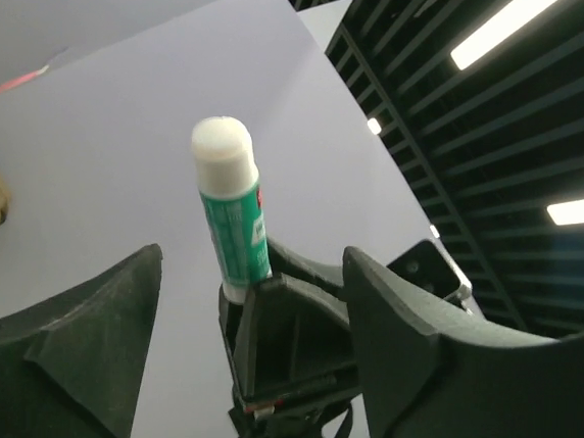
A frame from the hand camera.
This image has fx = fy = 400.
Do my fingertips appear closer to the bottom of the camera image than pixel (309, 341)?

no

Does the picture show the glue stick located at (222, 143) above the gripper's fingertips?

yes

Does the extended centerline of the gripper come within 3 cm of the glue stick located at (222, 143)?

no

